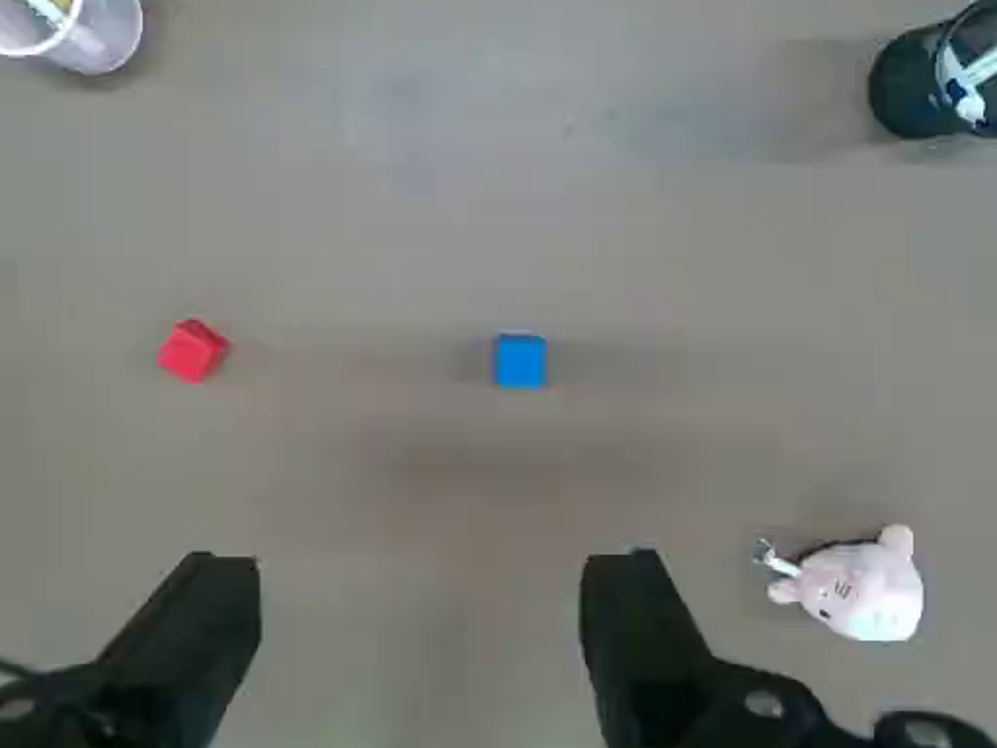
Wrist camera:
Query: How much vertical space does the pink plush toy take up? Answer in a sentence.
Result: Its top is 3 inches up.
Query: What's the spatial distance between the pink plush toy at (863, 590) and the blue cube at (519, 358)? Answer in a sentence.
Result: It comes to 13 inches.
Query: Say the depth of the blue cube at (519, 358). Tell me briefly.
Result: Roughly 23 inches from the viewpoint.
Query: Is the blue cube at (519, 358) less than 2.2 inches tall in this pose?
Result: yes
